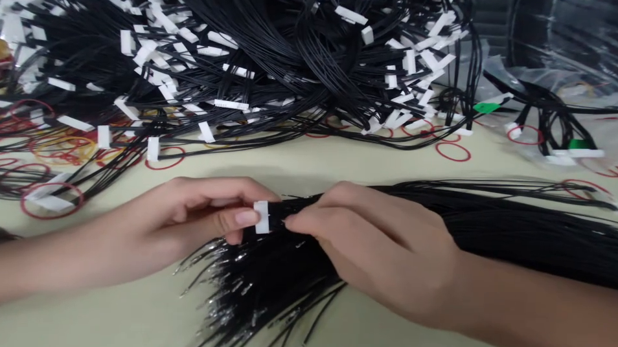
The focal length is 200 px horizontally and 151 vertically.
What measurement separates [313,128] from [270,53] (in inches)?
4.38

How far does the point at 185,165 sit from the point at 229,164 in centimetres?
4.2

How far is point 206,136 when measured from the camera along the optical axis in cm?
18.7

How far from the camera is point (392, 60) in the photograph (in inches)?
8.48

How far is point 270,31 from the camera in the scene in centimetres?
17.8

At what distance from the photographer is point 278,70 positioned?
192mm

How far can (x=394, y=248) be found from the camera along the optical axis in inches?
3.43

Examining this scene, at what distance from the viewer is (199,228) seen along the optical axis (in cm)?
11.7

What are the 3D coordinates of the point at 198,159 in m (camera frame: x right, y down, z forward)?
(-0.110, -0.018, 0.193)

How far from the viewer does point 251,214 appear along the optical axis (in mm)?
127

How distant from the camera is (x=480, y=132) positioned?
0.270 metres

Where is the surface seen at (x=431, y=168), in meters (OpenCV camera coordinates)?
(0.124, -0.008, 0.221)

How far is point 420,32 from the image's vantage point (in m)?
0.203

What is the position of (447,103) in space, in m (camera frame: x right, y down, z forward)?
(0.197, -0.133, 0.292)
